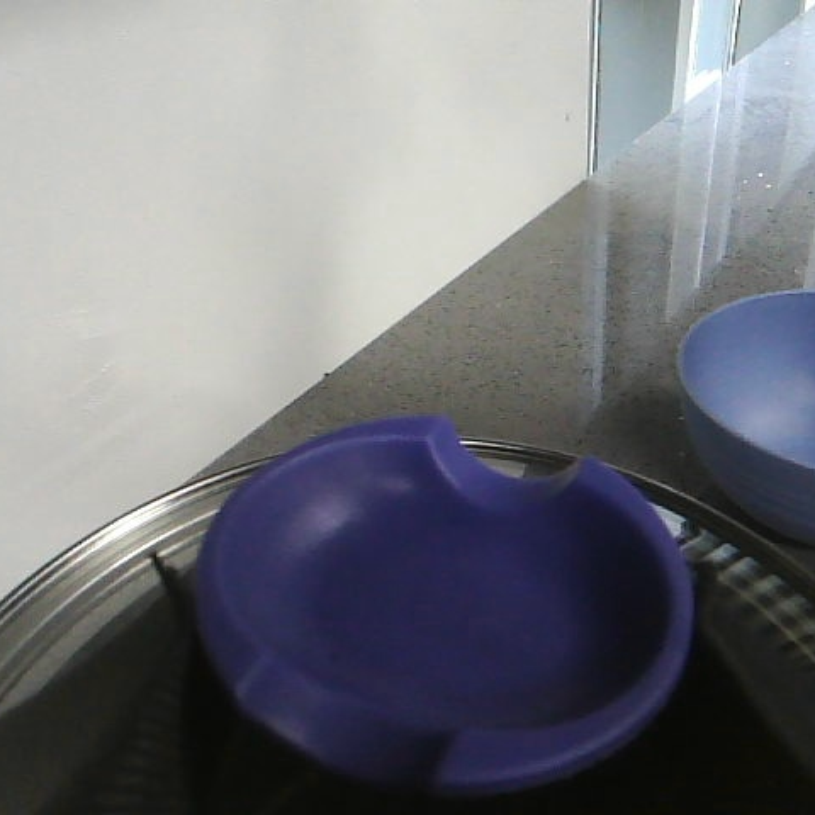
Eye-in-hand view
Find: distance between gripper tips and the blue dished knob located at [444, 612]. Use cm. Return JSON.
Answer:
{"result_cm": 1.2}
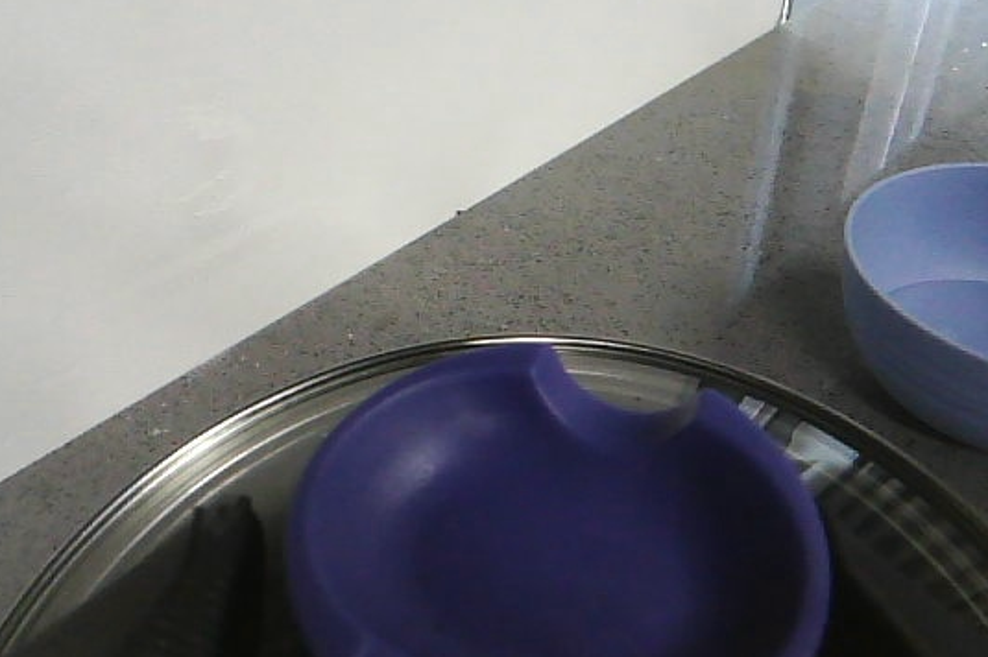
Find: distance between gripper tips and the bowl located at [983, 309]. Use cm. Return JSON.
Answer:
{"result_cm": 36.2}
